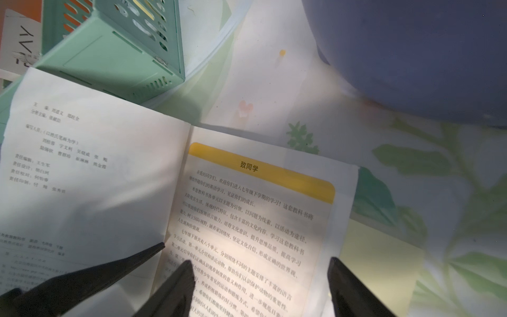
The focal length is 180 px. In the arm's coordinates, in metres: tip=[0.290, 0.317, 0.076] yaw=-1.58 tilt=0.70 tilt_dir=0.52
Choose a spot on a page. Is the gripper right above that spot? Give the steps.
Page: at (92, 152)
Spot straight below the gripper: (284, 235)
Offset right in the image ≈ -0.147 m
Offset up in the image ≈ 0.065 m
Image right, in the arm's axes = (cos(yaw), sin(yaw)) = (cos(-1.58), sin(-1.58)) = (-0.009, -1.000)
Image up, in the arm's axes = (-sin(yaw), cos(yaw)) = (1.000, -0.009)
Move = offset right * image right + offset up * image up = -0.147 * (-0.009, -1.000) + 0.065 * (1.000, -0.009) = (0.066, 0.146) m
Goal = tip + move = (0.290, 0.317) + (0.066, 0.146) = (0.356, 0.463) m
Distance to move = sqrt(0.066^2 + 0.146^2) = 0.160 m
Lined up (within 0.02 m)? 0.160 >= 0.02, so no
